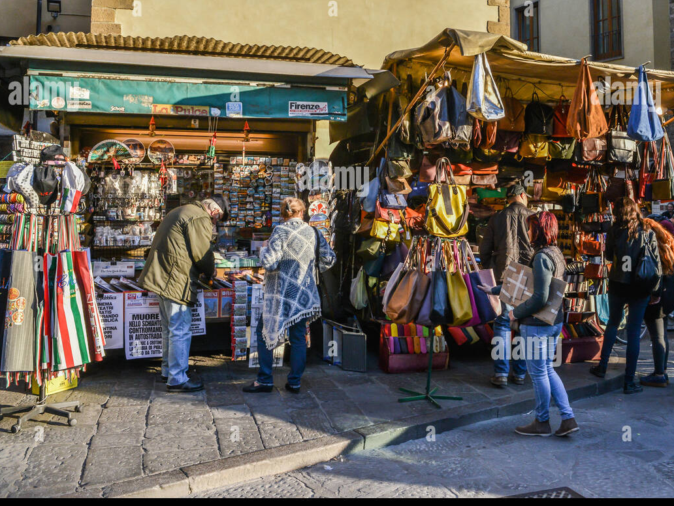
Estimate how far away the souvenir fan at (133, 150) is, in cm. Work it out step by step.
Endpoints: (134, 138), (134, 164)
Actual size ~ 32.1 cm
Size in the image = 164 - 138 = 26 px
Focal length ~ 600 px
Distance = focal length * actual size / size in the image = 600 * 32.1 / 26 = 740.8 cm
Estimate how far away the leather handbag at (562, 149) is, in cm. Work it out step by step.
Endpoints: (548, 148), (574, 148)
Actual size ~ 33.4 cm
Size in the image = 574 - 548 = 26 px
Distance = focal length * actual size / size in the image = 600 * 33.4 / 26 = 770.8 cm
